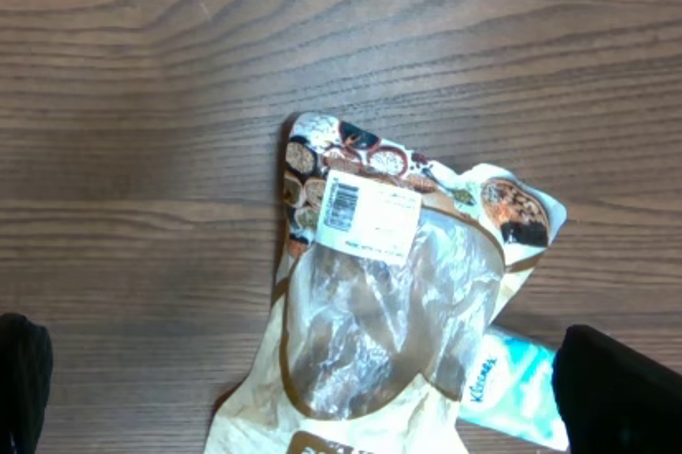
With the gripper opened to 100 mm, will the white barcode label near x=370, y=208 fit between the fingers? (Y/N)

Y

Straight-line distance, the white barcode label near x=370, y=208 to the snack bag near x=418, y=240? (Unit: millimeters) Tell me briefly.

Roughly 29 mm in a straight line.

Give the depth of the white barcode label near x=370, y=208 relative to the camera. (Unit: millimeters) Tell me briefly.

271 mm, roughly.

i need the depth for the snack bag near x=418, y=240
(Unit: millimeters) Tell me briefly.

272 mm or so.

